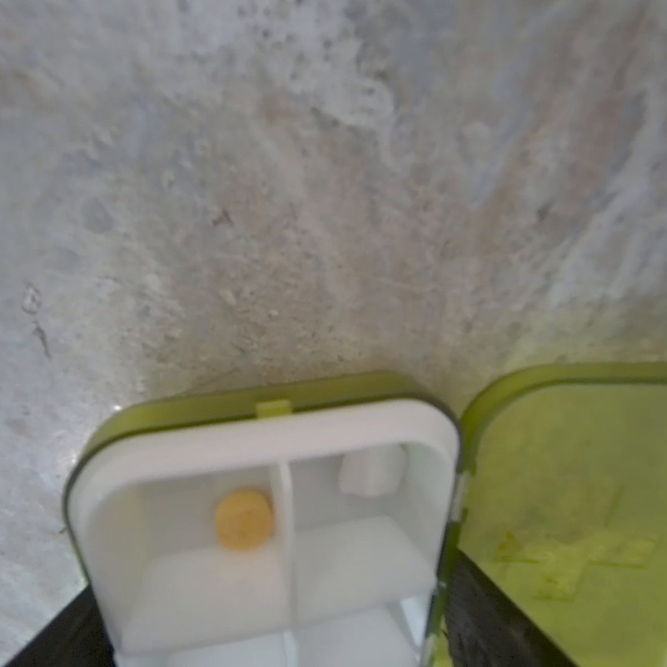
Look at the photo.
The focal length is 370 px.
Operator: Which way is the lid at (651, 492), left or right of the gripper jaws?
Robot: Right.
